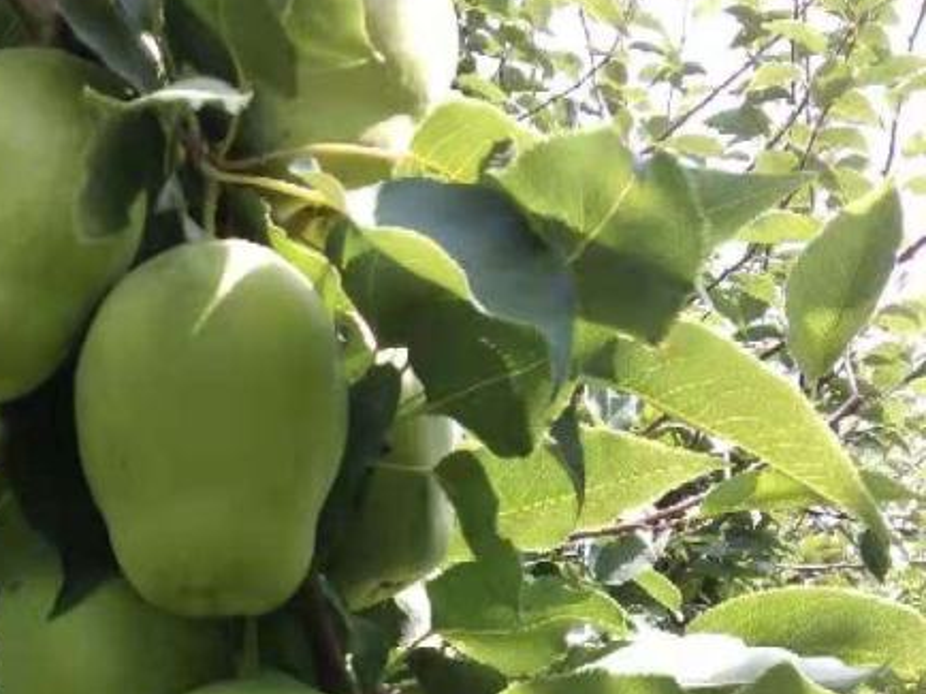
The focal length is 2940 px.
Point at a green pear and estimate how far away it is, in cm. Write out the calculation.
Position in the image: (210, 428)
Edges: (210, 240), (214, 613)
Apparent size = sqrt((214 - 210)^2 + (613 - 240)^2) = 373 px
True size: about 10.2 cm
Depth = focal length * true size / apparent size = 2940 * 10.2 / 373 = 80.4 cm
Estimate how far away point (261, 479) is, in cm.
80.6
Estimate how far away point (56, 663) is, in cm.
83.5
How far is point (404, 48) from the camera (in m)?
0.827
